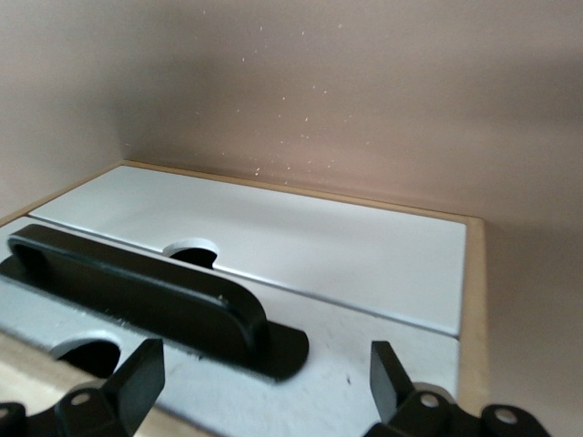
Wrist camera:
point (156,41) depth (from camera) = 0.272 meters.
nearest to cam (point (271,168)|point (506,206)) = Point (506,206).
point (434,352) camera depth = 0.153 meters.
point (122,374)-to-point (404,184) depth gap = 0.130 meters.
